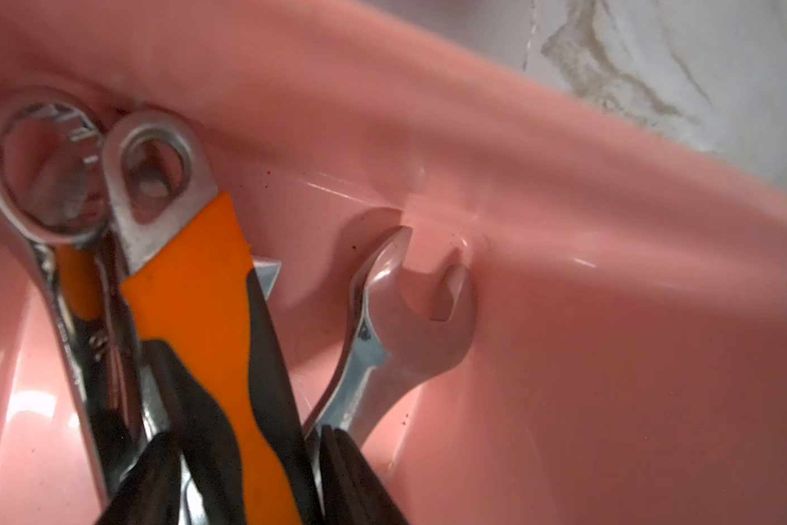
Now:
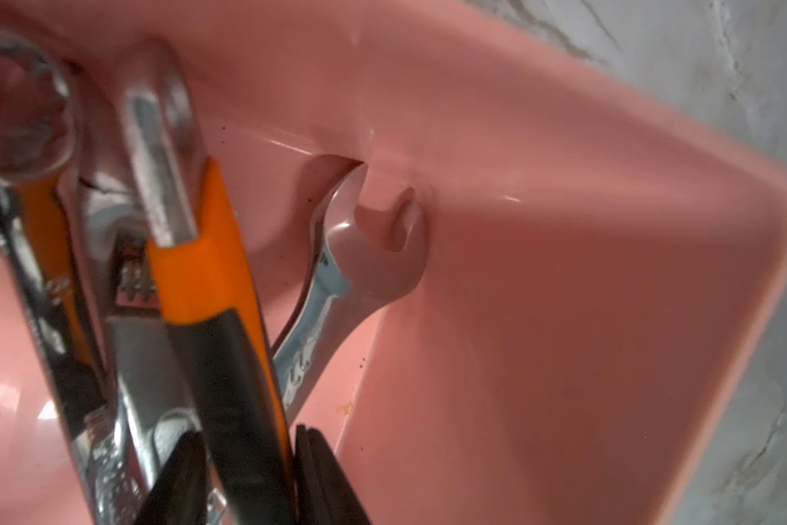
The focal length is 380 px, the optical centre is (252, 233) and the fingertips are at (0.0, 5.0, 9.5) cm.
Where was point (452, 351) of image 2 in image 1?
[506, 437]
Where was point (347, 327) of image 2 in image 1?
[386, 402]
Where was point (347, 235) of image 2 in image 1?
[388, 301]
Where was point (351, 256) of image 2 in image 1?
[391, 325]
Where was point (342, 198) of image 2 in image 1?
[385, 261]
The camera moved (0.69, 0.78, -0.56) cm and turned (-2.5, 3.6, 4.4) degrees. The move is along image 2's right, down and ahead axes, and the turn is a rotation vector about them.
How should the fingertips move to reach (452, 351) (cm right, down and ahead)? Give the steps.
Match in image 1: (506, 437)
Lens distortion: small, but non-square pixels can throw off triangulation
Estimated depth ≈ 10.8 cm
Right of the camera ≈ 5.7 cm
Down from the camera ≈ 3.1 cm
From the fingertips = (right, down, depth) - fingertips = (5.7, 3.1, 10.8) - (0.0, 5.0, 9.5) = (5.7, -1.9, 1.3) cm
Between the fingers? no
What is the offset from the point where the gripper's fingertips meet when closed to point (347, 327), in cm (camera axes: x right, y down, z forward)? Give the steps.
Match in image 1: (386, 402)
Lens distortion: small, but non-square pixels can throw off triangulation
Estimated depth ≈ 12.2 cm
Right of the camera ≈ 3.0 cm
Down from the camera ≈ 2.8 cm
From the fingertips = (right, down, depth) - fingertips = (3.0, 2.8, 12.2) - (0.0, 5.0, 9.5) = (3.0, -2.2, 2.7) cm
Between the fingers? no
